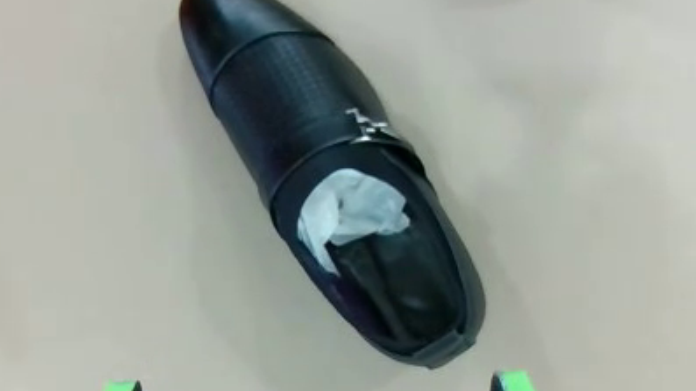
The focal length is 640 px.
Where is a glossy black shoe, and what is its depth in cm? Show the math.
Pixel: (302, 116)
Endpoints: (265, 202), (395, 133)
Size in pixels = √((395 − 265)² + (202 − 133)²) = 147 px
Real size ≈ 7.5 cm
Distance = focal length × real size ÷ size in pixels = 640 × 7.5 ÷ 147 = 32.7 cm
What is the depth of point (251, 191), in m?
0.411
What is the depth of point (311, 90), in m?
0.341
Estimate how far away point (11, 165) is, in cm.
44.5
